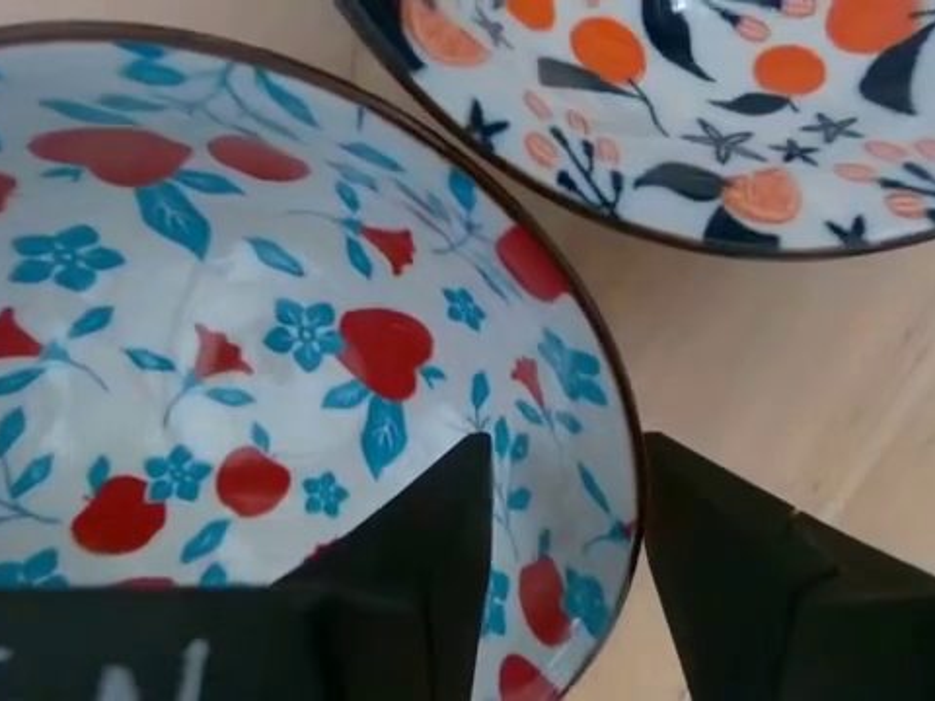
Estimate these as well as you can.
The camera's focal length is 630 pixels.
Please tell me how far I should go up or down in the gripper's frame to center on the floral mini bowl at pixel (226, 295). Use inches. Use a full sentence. In the wrist view, the vertical jog that puts the tool tip in line with the floral mini bowl at pixel (226, 295) is 1.0 inches up.
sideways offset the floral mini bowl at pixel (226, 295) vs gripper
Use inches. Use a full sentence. The lateral move that lines the hand up with the floral mini bowl at pixel (226, 295) is 2.5 inches to the left.
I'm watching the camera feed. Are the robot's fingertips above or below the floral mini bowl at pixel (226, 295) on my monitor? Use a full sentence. In the image, the robot's fingertips are below the floral mini bowl at pixel (226, 295).
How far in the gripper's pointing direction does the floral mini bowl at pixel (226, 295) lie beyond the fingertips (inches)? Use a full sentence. The fingertips would draw level with the floral mini bowl at pixel (226, 295) after a forward move of 0.7 inches.
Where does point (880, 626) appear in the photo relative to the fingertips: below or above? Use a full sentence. Point (880, 626) appears below the fingertips in the photo.
